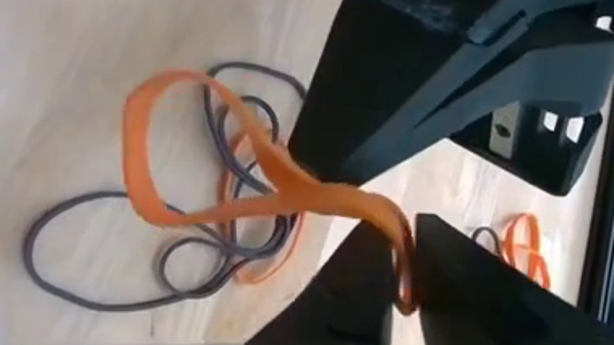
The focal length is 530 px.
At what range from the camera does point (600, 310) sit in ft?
1.450

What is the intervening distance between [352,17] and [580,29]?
5.6 cm

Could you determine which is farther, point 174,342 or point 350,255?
point 174,342

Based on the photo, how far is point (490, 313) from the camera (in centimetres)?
6.6

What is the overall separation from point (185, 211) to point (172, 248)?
0.016 m

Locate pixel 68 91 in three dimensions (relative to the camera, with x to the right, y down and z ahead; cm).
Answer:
(-8.4, -2.9, 19.2)

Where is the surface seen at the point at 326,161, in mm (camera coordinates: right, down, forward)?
(4, -2, 95)

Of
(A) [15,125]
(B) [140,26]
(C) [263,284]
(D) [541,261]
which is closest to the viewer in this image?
(A) [15,125]

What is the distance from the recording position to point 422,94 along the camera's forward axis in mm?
96

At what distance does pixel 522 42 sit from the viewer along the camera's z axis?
0.111 meters

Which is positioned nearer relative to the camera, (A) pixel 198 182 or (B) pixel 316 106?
(B) pixel 316 106

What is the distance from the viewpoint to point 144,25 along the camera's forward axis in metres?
0.207

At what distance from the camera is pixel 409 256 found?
0.095 m

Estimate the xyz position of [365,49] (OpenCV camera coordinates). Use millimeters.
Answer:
(11, -24, 101)

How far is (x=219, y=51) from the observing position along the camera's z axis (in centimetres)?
22.7

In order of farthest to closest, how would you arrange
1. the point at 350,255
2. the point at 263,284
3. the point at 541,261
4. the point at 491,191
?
the point at 541,261
the point at 491,191
the point at 263,284
the point at 350,255

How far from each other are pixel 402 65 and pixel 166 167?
0.461ft

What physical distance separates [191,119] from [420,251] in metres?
0.150

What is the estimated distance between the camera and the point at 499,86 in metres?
0.109

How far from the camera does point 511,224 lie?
379mm

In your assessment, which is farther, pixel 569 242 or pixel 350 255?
pixel 569 242

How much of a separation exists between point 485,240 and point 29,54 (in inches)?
11.54

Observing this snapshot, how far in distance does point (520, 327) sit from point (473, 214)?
0.993 feet
